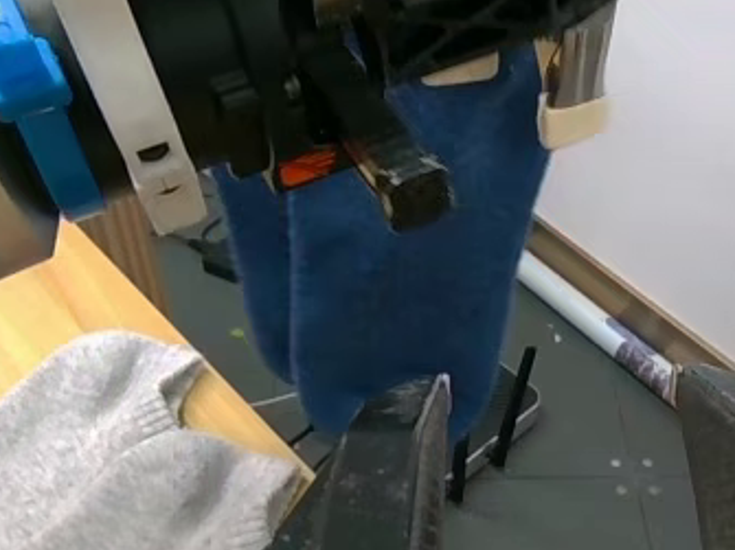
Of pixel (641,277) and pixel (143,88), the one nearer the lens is pixel (143,88).
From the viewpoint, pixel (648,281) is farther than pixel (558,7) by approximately 98.8 cm.
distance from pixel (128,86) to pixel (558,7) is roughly 7.8 cm
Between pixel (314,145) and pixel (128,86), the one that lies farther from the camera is pixel (314,145).
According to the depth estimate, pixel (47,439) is 36.0 cm from the camera.
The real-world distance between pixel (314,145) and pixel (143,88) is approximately 3.5 cm.
